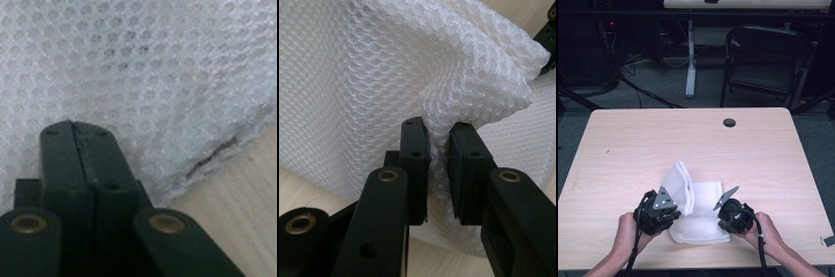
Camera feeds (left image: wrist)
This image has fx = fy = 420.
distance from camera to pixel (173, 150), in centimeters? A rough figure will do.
That's 10 centimeters.
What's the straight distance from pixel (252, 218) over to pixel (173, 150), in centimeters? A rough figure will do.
Looks like 4 centimeters.
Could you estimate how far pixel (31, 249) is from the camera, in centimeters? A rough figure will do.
It's 6 centimeters away.
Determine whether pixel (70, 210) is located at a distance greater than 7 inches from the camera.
no
